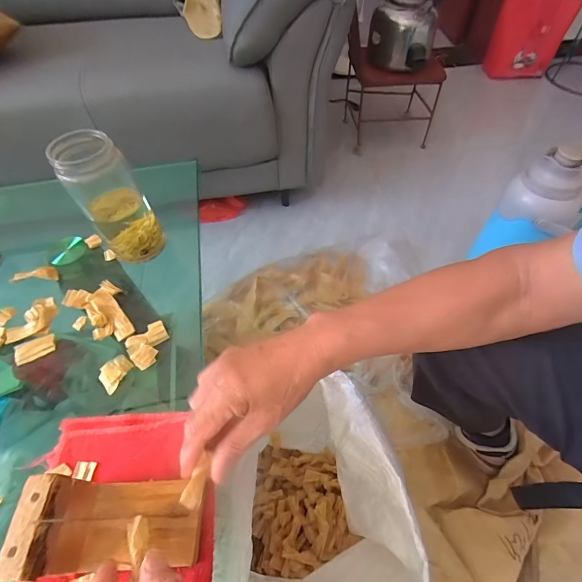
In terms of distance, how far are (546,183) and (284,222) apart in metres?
0.683

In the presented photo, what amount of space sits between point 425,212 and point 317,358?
4.726ft

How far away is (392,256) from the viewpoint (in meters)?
0.976

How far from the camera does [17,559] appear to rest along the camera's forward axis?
0.220m

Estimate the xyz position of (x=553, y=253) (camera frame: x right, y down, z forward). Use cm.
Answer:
(22.4, -3.2, 27.6)

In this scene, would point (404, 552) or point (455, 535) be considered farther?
point (455, 535)

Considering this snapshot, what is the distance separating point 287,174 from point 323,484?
31.19 inches

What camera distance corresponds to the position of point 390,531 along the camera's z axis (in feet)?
1.429

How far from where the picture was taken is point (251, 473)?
0.339 m

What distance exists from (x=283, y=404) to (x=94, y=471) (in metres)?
0.195

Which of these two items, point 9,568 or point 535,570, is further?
point 535,570

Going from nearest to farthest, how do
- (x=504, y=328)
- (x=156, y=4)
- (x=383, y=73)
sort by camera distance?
(x=504, y=328), (x=156, y=4), (x=383, y=73)

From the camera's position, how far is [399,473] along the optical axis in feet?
1.257

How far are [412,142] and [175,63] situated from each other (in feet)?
3.076

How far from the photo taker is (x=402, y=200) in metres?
1.453

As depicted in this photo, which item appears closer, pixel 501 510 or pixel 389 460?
pixel 389 460

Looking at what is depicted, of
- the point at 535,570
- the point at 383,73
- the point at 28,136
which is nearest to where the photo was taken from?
the point at 535,570

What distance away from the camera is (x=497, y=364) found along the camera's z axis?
1.192ft

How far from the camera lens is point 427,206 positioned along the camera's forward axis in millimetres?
1523

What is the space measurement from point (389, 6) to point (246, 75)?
2.071 feet

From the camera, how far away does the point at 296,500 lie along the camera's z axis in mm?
575

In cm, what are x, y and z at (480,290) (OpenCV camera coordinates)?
(17.8, -0.1, 30.8)

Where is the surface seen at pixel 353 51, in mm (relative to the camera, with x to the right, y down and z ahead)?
(196, -737, 1049)
